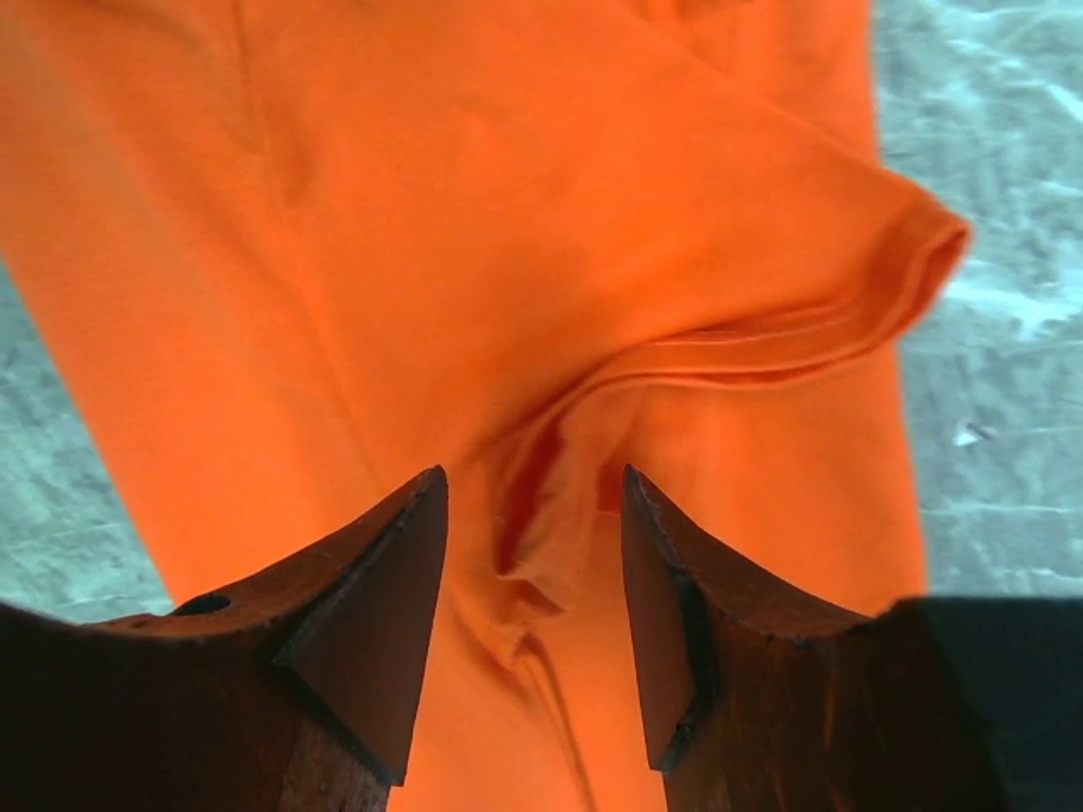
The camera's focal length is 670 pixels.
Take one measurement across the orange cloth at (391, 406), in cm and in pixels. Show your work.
Actual span ~ 23.6 cm
Opposite edges: (80, 406), (899, 406)
Span in the image = 899 - 80 = 819 px
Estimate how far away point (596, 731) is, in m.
0.23
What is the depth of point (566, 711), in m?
0.23
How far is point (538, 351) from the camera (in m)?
0.18
